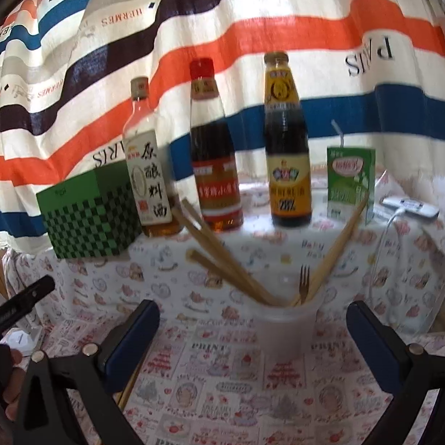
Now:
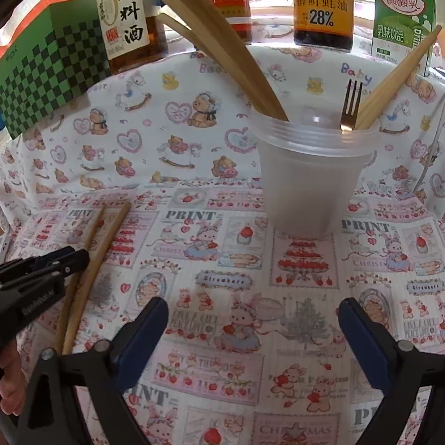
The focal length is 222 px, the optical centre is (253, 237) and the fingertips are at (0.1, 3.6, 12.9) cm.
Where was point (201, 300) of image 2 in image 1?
[220, 399]
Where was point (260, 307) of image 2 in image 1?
[256, 401]
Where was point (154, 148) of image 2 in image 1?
[179, 298]
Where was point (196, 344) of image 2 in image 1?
[218, 422]
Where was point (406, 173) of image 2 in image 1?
[363, 296]
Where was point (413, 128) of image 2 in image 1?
[361, 266]
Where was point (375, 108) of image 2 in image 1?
[324, 272]
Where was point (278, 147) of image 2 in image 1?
[260, 318]
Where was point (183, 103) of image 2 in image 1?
[200, 272]
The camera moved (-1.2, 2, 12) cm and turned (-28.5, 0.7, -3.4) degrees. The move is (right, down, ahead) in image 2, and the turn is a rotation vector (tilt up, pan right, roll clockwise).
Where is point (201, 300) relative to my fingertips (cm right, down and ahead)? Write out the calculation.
In image 1: (220, 399)
Lens distortion: too large to triangulate
Estimated depth ≈ 15.5 cm
Right of the camera ≈ -3.9 cm
Down from the camera ≈ 4.6 cm
Offset = (right, down, depth) - fingertips = (-3.9, 4.6, 15.5) - (0.1, 3.6, 12.9) = (-4.0, 1.0, 2.6) cm
Between the fingers? no
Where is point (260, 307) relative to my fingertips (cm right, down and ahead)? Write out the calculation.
In image 1: (256, 401)
Lens distortion: too large to triangulate
Estimated depth ≈ 15.1 cm
Right of the camera = (x - centre x) * depth / focal length = (260 - 253) * 15.1 / 222 = 0.5 cm
Down from the camera = (y - centre y) * depth / focal length = (307 - 237) * 15.1 / 222 = 4.8 cm
Offset = (right, down, depth) - fingertips = (0.5, 4.8, 15.1) - (0.1, 3.6, 12.9) = (0.4, 1.2, 2.2) cm
Between the fingers? no
